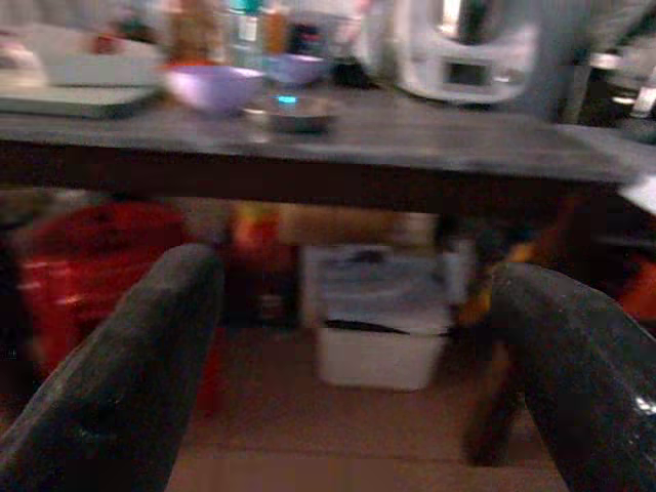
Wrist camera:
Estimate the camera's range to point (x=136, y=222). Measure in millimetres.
Around 892 mm.
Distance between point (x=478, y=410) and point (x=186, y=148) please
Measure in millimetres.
Around 782 mm.
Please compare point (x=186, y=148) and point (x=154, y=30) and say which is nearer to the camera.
Point (x=186, y=148).
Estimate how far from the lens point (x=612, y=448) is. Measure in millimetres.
Around 61 mm.
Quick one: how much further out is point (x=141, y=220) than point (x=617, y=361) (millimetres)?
Around 837 mm.
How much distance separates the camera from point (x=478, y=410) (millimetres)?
Around 896 mm.
